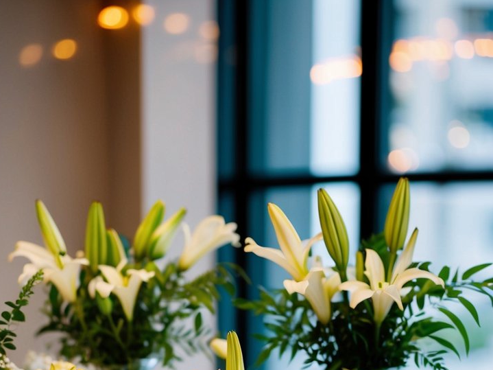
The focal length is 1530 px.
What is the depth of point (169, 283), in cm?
216.9
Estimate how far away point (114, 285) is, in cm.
208.1
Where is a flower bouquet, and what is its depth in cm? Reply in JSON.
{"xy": [127, 288], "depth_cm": 209.3}
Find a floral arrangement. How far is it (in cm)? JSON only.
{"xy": [362, 298], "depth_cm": 176.8}
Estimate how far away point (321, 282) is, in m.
1.862
